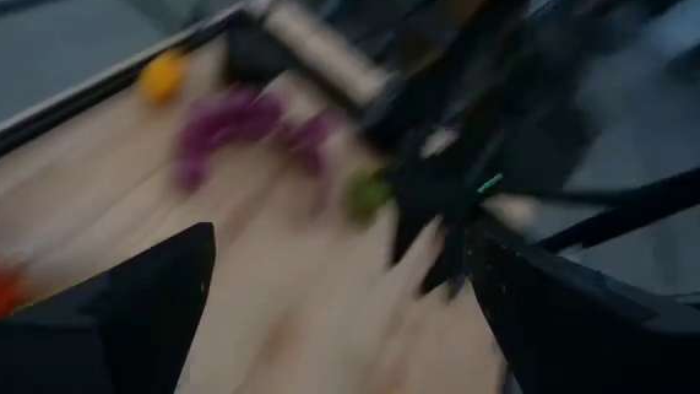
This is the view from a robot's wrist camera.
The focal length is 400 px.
### For a two-finger grasp, how wide is the fruit at (162, 76) (cm)? Digits only.
5.3

### From the image, estimate how long the fruit at (162, 76) really is. I need it in cm. Digits only.
8.8

